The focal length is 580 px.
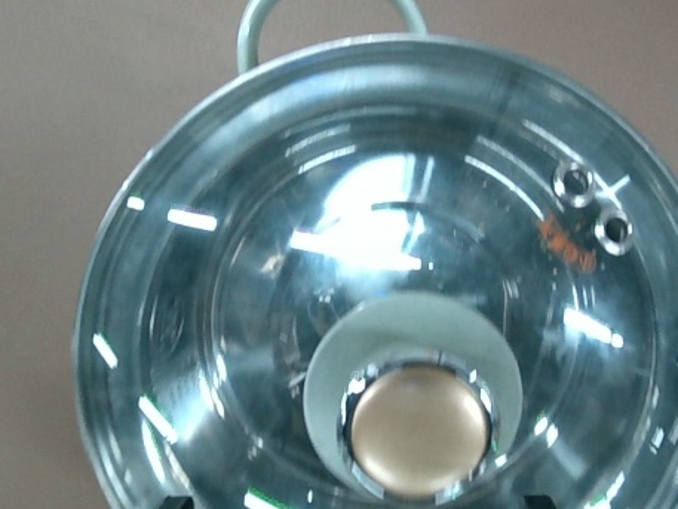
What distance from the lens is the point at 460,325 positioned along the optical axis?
0.16 meters

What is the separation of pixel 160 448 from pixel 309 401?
0.08 meters

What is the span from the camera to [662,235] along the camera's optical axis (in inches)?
7.32

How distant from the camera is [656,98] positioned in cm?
33.6

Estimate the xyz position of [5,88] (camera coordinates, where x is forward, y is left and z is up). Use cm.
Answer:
(35.0, 18.8, 9.3)

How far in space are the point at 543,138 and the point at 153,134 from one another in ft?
0.78

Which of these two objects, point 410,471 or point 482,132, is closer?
point 410,471

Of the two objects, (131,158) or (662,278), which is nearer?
(662,278)

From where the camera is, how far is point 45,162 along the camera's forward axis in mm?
353

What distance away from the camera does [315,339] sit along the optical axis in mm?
210

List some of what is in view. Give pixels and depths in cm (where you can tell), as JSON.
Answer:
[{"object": "clear glass lid", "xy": [407, 359]}, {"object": "tan round knob", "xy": [416, 431], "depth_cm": 14.5}]

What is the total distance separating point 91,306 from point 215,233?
0.05 metres

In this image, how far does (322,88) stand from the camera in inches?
7.24

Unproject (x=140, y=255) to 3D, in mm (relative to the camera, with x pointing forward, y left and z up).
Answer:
(196, 65, -1)

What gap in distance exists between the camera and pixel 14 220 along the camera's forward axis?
0.36m

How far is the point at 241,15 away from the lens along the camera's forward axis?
0.34m

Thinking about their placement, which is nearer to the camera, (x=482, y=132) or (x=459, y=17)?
(x=482, y=132)

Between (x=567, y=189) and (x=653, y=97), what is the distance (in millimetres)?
194
